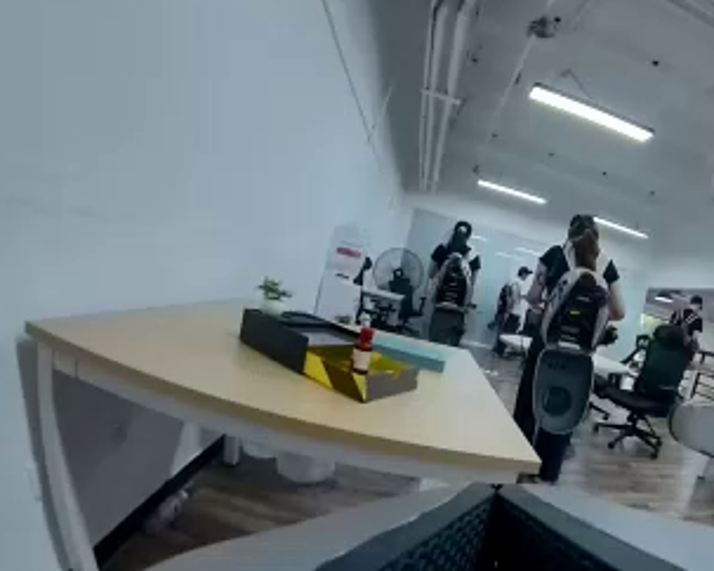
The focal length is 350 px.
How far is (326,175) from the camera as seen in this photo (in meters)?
2.501

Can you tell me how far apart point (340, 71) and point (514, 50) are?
8.109ft

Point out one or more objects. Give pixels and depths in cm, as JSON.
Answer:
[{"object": "bottle", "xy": [366, 336], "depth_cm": 83.0}]

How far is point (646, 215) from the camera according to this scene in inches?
182.51

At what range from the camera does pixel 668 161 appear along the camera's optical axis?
3.682 m

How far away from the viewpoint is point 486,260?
18.336ft

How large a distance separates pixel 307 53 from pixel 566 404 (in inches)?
88.55

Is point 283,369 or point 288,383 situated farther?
point 283,369

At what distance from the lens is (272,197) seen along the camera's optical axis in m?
1.825

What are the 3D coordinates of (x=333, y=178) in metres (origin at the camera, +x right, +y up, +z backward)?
(-0.192, 0.777, -2.666)

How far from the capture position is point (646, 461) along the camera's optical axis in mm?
2080

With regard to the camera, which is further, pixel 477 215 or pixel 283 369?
pixel 477 215

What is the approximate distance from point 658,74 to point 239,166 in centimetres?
388.8

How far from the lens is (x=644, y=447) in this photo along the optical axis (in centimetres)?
237.5

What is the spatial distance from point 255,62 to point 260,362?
3.711 ft

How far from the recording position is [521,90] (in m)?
3.957

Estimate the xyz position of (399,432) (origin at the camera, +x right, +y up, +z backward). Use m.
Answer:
(0.059, -0.238, -0.556)

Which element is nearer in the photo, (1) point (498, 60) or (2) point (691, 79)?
(2) point (691, 79)
